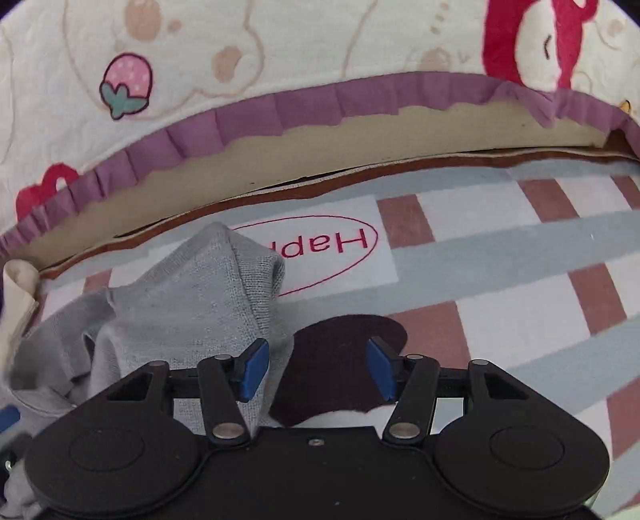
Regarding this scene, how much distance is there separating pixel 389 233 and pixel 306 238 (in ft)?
0.262

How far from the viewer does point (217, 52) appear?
7.32 inches

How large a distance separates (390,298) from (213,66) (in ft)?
0.832

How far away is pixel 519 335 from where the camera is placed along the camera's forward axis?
19.6 centimetres

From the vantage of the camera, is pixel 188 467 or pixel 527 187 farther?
pixel 527 187

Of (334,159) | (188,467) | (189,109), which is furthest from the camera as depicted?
(334,159)

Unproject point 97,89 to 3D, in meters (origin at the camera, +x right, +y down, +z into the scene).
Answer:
(-0.206, -0.178, 0.180)

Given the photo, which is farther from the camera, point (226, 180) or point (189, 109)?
point (226, 180)

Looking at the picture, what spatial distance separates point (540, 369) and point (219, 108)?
1.195ft

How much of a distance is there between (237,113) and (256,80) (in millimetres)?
39

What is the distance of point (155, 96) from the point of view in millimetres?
208

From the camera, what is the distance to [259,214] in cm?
31.9

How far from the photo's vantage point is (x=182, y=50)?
176 mm

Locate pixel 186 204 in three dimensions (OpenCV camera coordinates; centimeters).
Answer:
(-15.9, -9.1, 33.9)

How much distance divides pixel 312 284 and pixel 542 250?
228mm

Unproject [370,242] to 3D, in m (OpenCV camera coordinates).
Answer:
(0.053, -0.032, 0.268)

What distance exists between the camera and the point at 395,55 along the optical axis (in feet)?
0.660

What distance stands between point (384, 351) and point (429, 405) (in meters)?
0.041

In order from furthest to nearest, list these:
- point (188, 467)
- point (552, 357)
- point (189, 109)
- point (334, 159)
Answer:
point (334, 159), point (189, 109), point (552, 357), point (188, 467)

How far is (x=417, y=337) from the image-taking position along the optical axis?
21.9 cm

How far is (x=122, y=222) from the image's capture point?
342 mm

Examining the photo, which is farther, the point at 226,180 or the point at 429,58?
the point at 226,180

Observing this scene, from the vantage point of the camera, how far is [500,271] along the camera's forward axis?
224mm
